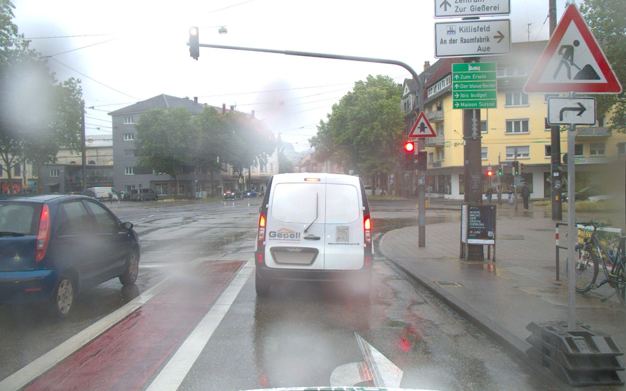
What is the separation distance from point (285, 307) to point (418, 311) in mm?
1812

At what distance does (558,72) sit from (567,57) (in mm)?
144

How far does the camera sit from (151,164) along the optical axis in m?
78.5

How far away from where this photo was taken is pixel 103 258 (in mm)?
7303

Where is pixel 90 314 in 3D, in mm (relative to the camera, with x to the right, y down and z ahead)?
(-2607, 1336, 6021)

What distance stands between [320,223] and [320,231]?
0.10 m

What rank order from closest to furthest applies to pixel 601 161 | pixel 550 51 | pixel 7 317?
1. pixel 550 51
2. pixel 7 317
3. pixel 601 161

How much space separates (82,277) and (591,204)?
3498 cm

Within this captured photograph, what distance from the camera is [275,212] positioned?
744cm

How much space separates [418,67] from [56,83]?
74.4 m

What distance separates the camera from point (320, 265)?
24.2ft

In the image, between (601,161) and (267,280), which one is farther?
(601,161)

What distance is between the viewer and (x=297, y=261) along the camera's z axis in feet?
24.2

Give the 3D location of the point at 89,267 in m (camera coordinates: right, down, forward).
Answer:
(-2.96, 0.93, 6.82)

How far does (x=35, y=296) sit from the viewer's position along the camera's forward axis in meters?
5.88

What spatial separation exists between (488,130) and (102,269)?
8.80m

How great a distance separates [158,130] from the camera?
7543cm

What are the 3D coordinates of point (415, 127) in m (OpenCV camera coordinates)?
(2.85, -1.80, 15.37)

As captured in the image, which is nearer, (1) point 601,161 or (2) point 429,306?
(2) point 429,306

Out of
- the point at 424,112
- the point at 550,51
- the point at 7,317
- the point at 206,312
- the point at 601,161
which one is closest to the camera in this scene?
the point at 550,51

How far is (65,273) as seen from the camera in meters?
6.08

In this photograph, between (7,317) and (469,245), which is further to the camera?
(469,245)

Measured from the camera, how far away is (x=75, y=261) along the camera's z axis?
640cm
